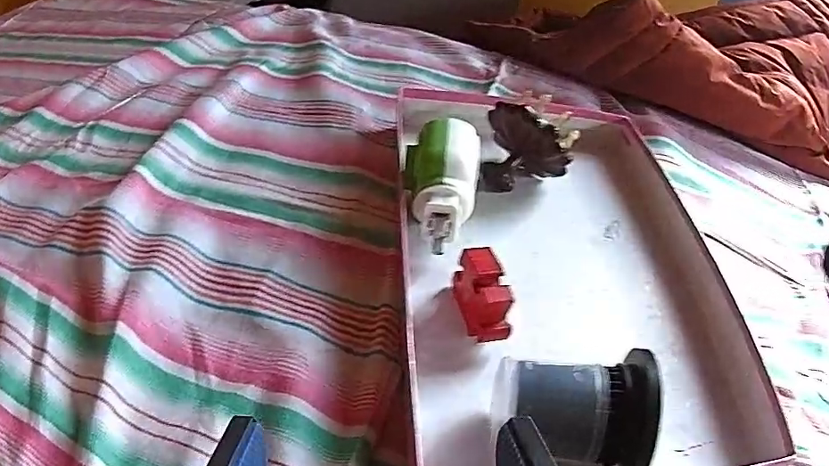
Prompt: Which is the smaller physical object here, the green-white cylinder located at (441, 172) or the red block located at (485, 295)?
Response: the red block

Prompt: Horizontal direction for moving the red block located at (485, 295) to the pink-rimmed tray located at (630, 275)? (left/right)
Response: right

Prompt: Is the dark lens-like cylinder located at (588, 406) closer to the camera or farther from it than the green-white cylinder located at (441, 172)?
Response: closer

